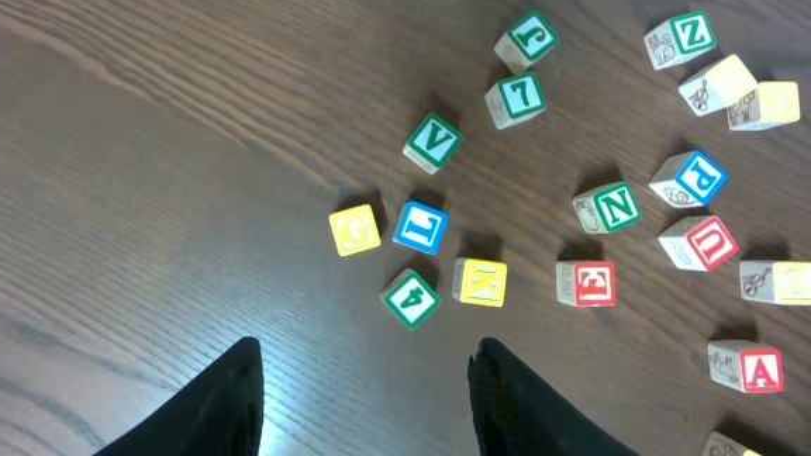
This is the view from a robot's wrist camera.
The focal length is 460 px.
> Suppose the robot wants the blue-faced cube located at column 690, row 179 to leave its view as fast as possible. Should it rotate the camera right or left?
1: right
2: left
2
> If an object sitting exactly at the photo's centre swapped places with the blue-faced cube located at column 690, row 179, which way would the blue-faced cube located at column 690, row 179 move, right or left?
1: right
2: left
2
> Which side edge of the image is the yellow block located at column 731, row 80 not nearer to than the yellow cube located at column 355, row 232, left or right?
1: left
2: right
1
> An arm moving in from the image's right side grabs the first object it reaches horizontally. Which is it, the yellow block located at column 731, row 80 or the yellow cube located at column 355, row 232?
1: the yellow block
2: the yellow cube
1
